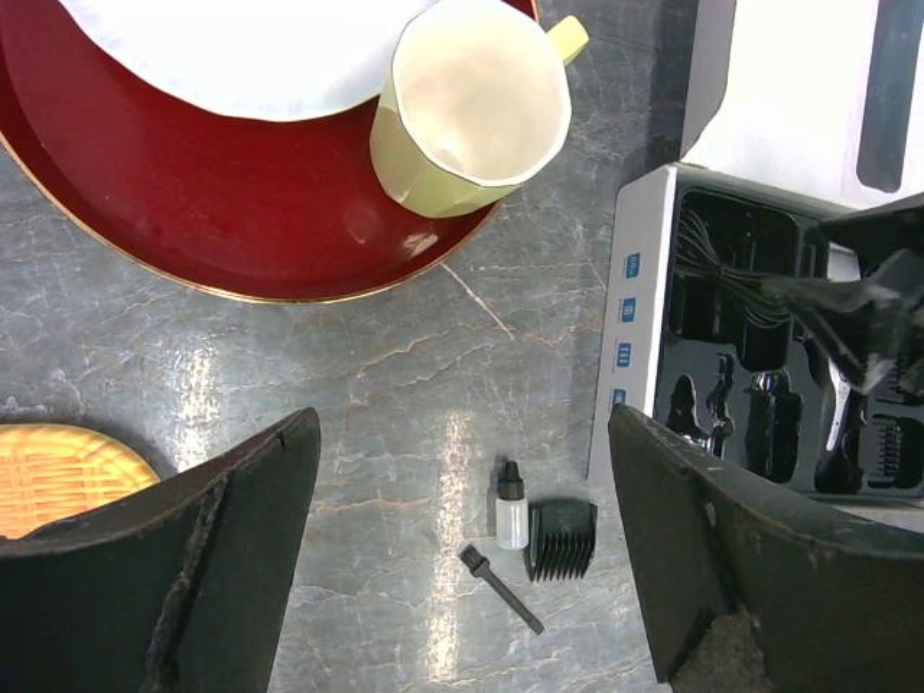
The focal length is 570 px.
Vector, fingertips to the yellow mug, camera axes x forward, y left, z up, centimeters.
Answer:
(15.9, -0.3, 14.5)
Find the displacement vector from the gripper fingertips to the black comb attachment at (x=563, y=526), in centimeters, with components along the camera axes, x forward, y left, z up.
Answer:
(22.6, -6.4, -9.9)
